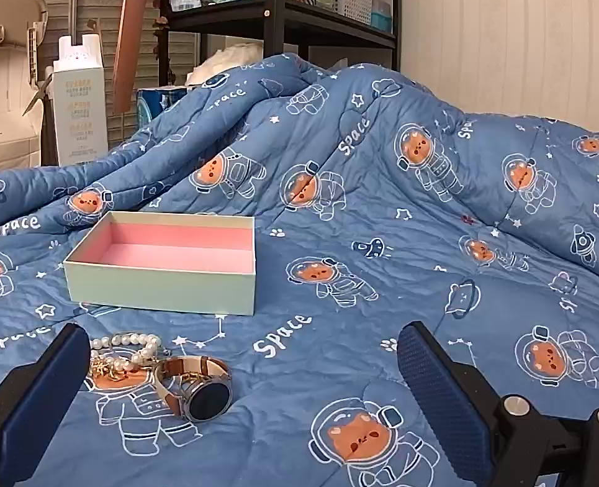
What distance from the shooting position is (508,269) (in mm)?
503

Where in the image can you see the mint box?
(168, 271)

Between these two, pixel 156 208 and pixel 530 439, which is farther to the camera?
pixel 156 208

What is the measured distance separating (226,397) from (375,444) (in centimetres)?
11.6

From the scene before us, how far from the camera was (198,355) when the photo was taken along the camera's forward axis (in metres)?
0.32

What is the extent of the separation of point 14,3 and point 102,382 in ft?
4.99

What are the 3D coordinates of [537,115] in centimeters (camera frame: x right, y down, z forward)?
(88.4, -43.2, 113.4)

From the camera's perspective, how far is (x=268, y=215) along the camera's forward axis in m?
0.58

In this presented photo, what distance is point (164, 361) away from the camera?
285 millimetres

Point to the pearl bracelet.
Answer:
(126, 350)

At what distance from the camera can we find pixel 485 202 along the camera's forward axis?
1.833 ft

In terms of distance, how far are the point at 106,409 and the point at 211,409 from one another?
0.257ft

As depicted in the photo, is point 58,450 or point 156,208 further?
point 156,208

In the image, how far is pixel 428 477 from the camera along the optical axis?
0.715 feet

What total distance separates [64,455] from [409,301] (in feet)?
1.20

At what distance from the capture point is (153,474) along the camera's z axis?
0.19 metres

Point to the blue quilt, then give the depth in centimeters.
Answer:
(460, 249), 53.4 centimeters

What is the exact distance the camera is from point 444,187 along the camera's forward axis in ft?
1.91

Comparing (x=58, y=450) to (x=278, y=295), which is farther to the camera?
(x=278, y=295)

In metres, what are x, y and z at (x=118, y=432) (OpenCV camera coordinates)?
(-0.118, 0.133, 0.217)
